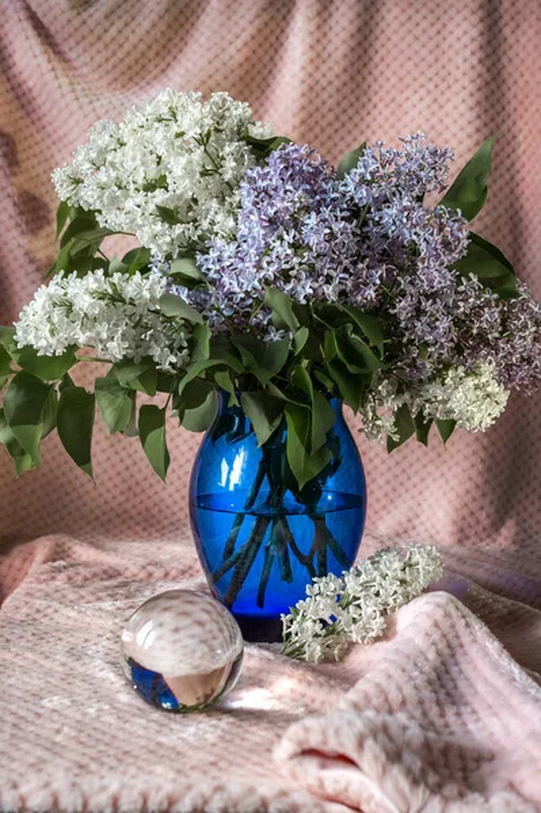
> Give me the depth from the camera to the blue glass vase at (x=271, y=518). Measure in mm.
1389 mm
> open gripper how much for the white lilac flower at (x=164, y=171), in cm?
11.5 cm
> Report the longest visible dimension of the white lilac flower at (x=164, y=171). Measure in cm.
16.9 cm
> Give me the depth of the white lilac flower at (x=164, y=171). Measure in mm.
1347 mm
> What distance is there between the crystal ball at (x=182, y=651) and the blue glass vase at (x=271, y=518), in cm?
18.3 cm
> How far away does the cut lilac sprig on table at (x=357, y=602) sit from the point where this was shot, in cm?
138.8 cm
